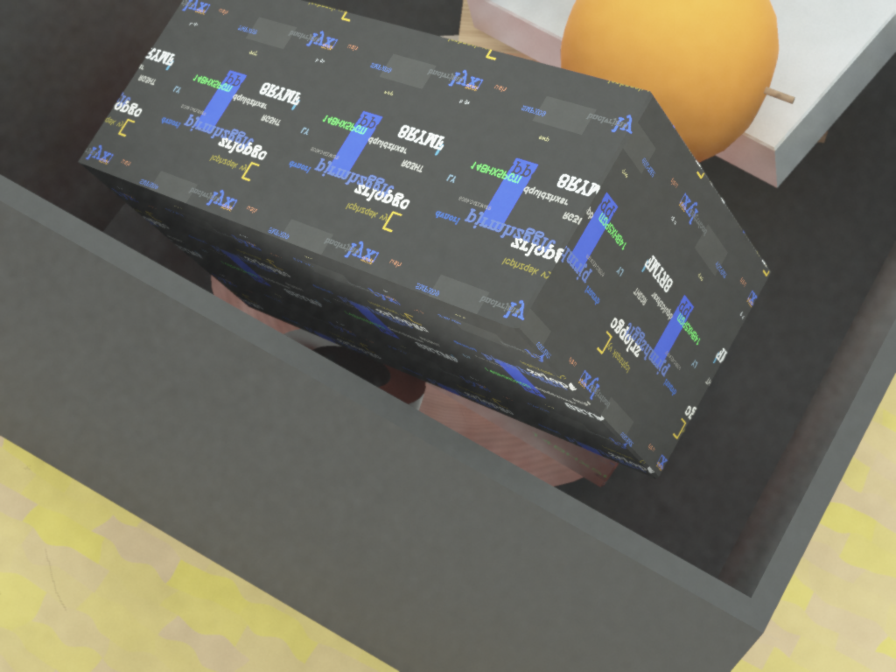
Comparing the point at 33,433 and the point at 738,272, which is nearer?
the point at 738,272

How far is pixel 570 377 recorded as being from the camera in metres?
0.46

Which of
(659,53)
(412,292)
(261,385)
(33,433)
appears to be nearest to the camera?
(412,292)

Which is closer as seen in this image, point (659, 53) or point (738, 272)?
point (738, 272)

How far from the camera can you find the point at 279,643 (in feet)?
2.21

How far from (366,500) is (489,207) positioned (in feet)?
0.40

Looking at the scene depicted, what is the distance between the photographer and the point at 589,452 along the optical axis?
620 mm

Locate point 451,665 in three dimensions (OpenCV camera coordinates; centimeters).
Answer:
(0.1, 11.6, 63.0)

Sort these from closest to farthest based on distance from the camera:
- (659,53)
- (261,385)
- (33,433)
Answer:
(261,385), (659,53), (33,433)

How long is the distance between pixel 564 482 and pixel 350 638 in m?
0.10

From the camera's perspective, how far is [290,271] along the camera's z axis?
517 millimetres

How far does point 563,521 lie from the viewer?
1.540 feet

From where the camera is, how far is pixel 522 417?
1.741ft

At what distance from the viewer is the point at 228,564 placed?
0.68 meters

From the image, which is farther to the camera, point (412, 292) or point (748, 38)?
point (748, 38)

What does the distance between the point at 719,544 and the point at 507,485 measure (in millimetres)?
250

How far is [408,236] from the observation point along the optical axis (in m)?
0.46

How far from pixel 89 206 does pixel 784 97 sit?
281 millimetres

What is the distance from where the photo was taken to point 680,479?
712mm

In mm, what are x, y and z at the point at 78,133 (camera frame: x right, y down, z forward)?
(-138, -75, 665)

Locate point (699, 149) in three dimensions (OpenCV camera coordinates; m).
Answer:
(0.084, -0.062, 0.595)

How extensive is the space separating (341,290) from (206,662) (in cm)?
22.2

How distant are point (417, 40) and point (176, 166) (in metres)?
0.08
